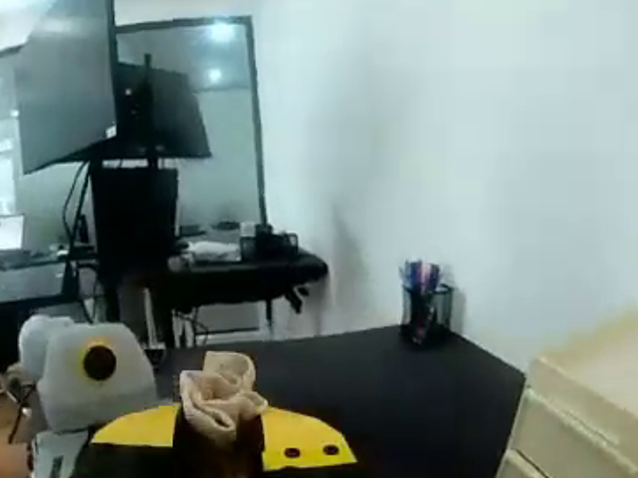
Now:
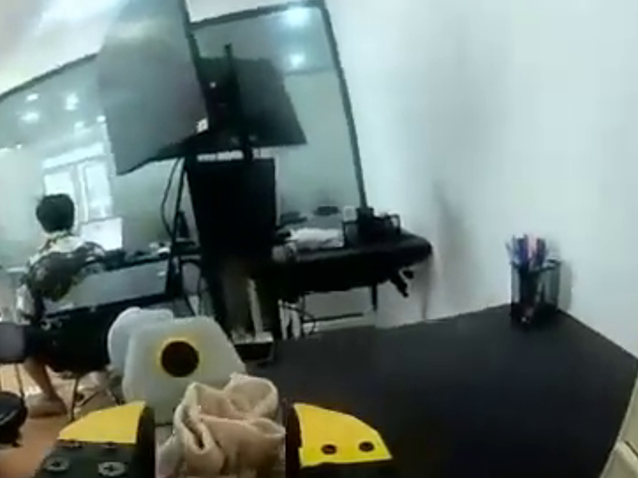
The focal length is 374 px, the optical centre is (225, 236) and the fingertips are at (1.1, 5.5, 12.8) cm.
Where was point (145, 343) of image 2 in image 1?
[66, 345]
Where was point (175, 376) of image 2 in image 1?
[96, 380]
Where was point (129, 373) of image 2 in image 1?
[48, 375]
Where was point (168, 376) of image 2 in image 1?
[89, 380]
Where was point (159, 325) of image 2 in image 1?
[77, 328]
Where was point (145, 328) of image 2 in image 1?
[64, 331]
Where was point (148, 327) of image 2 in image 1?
[68, 330]
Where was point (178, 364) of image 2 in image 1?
[99, 368]
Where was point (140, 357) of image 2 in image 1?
[60, 359]
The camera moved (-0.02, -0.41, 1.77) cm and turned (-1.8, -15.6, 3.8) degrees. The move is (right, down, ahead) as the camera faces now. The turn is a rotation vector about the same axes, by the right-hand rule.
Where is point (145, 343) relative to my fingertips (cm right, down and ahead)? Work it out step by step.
Match in image 1: (66, 345)
Lens distortion: too large to triangulate
Depth by eye ≈ 20.7 cm
Right of the camera ≈ -4.6 cm
Down from the camera ≈ 6.2 cm
Offset = (right, down, depth) - fingertips = (-4.6, 6.2, 20.7) - (1.1, 5.5, 12.8) = (-5.7, 0.7, 7.9) cm
Between the fingers? no
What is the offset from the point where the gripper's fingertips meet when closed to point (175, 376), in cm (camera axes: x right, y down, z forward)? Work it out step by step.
Match in image 1: (96, 380)
Lens distortion: too large to triangulate
Depth by eye ≈ 20.3 cm
Right of the camera ≈ -2.9 cm
Down from the camera ≈ 8.1 cm
Offset = (right, down, depth) - fingertips = (-2.9, 8.1, 20.3) - (1.1, 5.5, 12.8) = (-4.0, 2.6, 7.5) cm
Between the fingers? no
